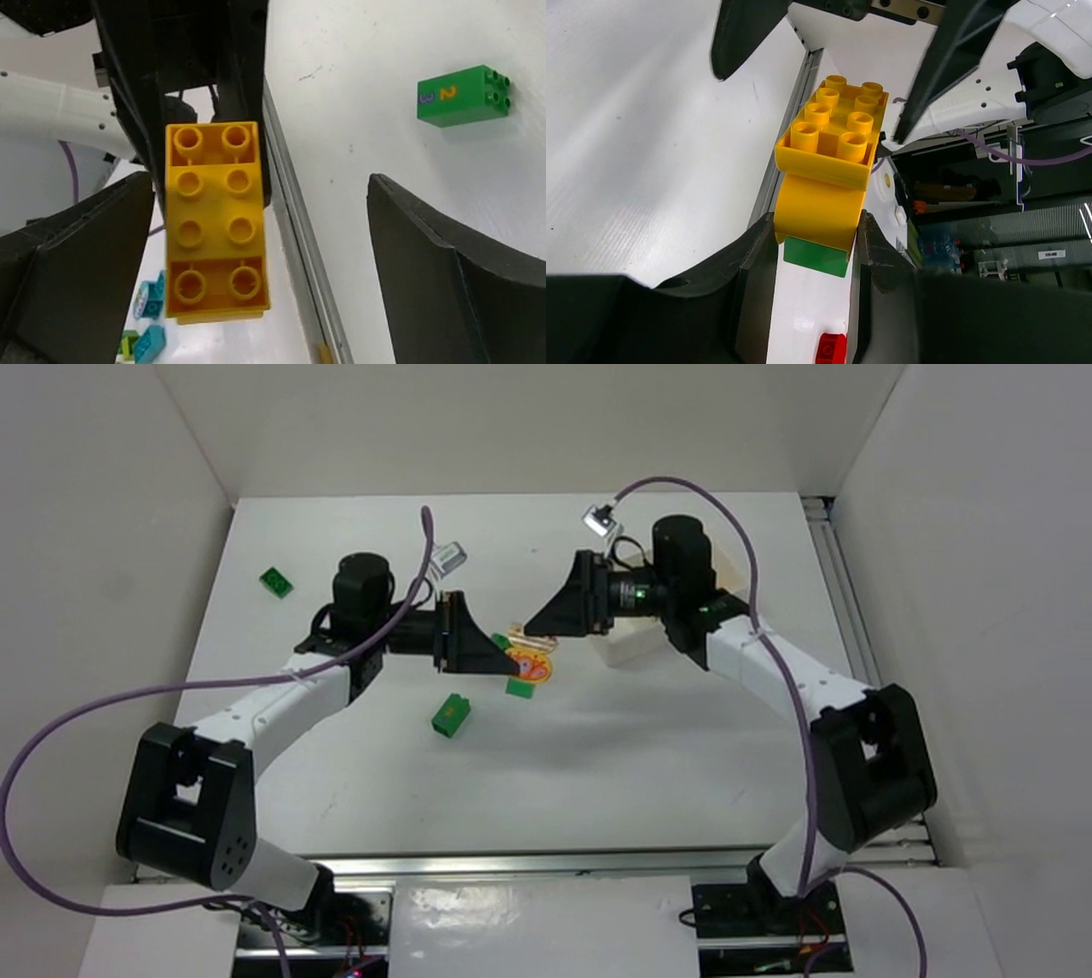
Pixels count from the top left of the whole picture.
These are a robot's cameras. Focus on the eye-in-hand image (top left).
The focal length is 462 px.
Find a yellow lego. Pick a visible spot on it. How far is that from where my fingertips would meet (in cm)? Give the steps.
Where the fingertips would meet: at (258, 182), depth ≈ 14.9 cm
Yellow lego: at (215, 220), depth ≈ 14.4 cm
Forward = object depth − fingertip depth = 14.4 − 14.9 = -0.5 cm
Right of the fingertips ≈ -1.3 cm
Down from the fingertips ≈ 1.2 cm
Distance = √(forward² + right² + down²) = √((-0.5)² + (-1.3)² + 1.2²) = 1.8 cm
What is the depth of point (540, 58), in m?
0.326
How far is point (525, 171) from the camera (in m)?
0.315
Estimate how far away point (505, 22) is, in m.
0.355
